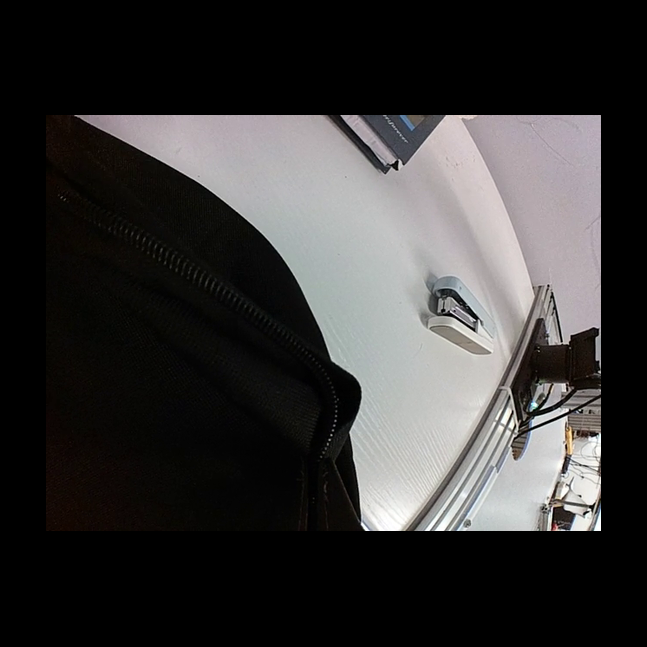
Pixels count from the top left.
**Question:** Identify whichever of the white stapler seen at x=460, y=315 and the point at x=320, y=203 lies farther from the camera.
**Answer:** white stapler seen at x=460, y=315

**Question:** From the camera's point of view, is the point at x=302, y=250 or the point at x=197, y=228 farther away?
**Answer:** point at x=302, y=250

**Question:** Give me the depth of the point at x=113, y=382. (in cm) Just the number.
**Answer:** 11.2

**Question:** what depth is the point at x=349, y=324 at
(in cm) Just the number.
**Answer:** 21.4

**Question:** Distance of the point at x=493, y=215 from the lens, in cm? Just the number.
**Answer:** 39.2

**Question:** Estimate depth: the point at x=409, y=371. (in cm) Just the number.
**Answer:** 24.4

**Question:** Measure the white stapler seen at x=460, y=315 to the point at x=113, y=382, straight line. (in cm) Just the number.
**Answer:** 27.7

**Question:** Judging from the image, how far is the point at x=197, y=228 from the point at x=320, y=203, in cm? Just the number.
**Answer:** 10.9

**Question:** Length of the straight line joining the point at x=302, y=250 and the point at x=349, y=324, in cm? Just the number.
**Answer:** 6.3

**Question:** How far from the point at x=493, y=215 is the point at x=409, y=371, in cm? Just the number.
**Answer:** 32.4

